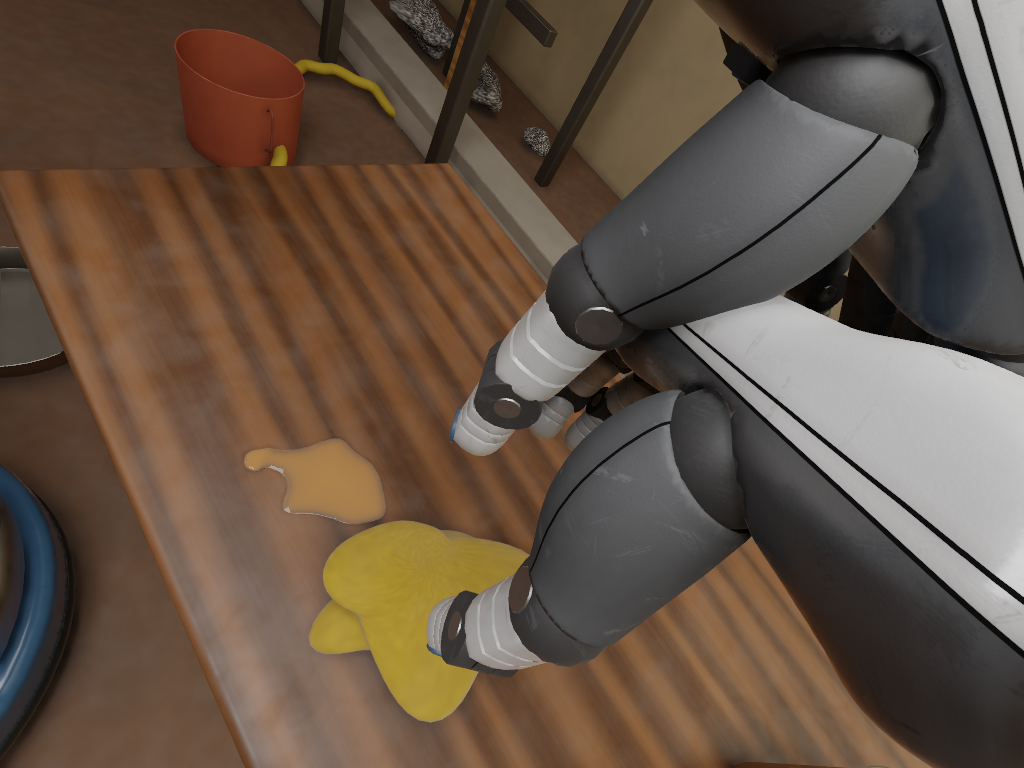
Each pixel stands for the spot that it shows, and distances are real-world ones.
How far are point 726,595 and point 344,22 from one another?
2464mm

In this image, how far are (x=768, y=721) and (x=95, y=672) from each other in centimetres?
94.8

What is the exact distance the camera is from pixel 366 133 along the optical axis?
181.4 cm

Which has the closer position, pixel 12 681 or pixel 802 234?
pixel 802 234

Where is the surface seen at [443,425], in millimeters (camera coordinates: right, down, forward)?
(-77, 46, 525)

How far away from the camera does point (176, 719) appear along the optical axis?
734mm

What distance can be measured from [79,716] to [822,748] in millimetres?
998

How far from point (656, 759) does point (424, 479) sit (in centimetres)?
33.4

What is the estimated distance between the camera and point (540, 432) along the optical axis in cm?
27.1

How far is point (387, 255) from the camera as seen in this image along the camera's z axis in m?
0.634

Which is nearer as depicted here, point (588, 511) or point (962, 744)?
point (962, 744)

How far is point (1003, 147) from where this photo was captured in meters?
0.084

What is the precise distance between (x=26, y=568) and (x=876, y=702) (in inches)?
37.31

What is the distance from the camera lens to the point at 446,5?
2.892 m

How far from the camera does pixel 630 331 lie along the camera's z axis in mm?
128

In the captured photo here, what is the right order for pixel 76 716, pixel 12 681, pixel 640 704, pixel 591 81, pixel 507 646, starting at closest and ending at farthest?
pixel 507 646 < pixel 640 704 < pixel 12 681 < pixel 76 716 < pixel 591 81

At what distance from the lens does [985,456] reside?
0.062 m

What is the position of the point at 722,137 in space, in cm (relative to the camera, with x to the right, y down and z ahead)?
(4.3, -5.0, 9.6)

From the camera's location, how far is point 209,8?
5.978 ft

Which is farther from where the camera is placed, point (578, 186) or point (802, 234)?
point (578, 186)

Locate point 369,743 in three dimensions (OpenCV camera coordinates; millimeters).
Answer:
(-105, 266, 347)

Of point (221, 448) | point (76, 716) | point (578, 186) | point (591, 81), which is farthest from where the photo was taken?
point (578, 186)

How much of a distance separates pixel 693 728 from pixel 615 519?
493 mm
